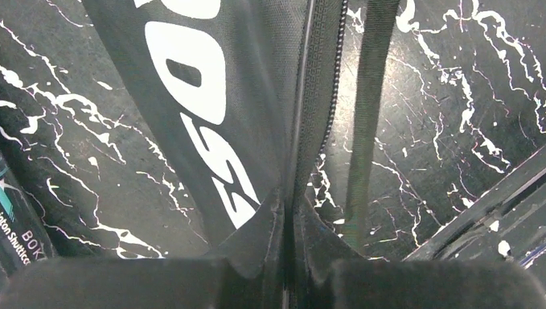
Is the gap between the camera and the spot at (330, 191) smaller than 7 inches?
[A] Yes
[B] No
[B]
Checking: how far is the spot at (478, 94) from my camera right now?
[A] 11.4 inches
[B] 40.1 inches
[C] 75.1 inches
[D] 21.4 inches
[A]
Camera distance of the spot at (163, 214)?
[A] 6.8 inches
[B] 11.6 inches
[B]
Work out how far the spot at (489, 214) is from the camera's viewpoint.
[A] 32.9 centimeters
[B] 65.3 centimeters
[A]
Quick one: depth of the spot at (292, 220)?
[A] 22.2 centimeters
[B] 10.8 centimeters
[B]
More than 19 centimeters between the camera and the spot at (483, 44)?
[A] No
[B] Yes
[B]
